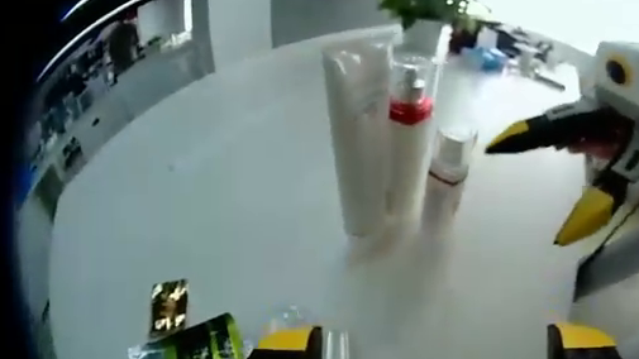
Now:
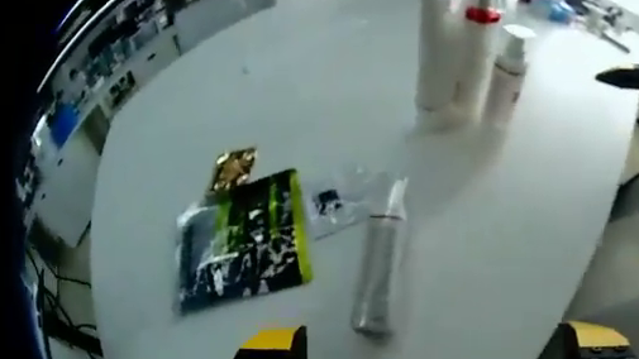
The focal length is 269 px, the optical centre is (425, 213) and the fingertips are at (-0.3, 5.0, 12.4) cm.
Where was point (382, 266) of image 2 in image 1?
out of view
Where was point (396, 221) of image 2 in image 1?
out of view
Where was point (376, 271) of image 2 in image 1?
out of view
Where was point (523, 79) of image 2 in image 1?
[462, 184]
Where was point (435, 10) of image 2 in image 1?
[350, 124]
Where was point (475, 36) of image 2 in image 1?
[402, 137]
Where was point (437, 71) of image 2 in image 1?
[363, 193]
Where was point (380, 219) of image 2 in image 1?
out of view
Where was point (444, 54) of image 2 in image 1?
[369, 171]
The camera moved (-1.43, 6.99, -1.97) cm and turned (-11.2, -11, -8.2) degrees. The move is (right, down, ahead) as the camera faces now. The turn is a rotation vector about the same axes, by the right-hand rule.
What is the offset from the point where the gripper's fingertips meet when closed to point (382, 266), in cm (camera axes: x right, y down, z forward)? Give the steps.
In image 1: out of view, so can't triangulate
Depth by eye: about 17.1 cm
Right of the camera = (x - centre x) * depth / focal length = (382 - 425) * 17.1 / 269 = -2.7 cm
Down from the camera = (y - centre y) * depth / focal length = (266 - 213) * 17.1 / 269 = 3.4 cm
From the fingertips = (right, down, depth) - fingertips = (-2.7, 3.4, 17.1) - (-0.3, 5.0, 12.4) = (-2.4, -1.6, 4.7) cm
Between the fingers? no
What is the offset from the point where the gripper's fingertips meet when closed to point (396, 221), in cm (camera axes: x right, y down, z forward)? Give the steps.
In image 1: out of view, so can't triangulate
Depth by eye: about 18.9 cm
Right of the camera = (x - centre x) * depth / focal length = (396 - 425) * 18.9 / 269 = -2.0 cm
Down from the camera = (y - centre y) * depth / focal length = (221 - 213) * 18.9 / 269 = 0.6 cm
From the fingertips = (right, down, depth) - fingertips = (-2.0, 0.6, 18.9) - (-0.3, 5.0, 12.4) = (-1.7, -4.4, 6.5) cm
Between the fingers? no
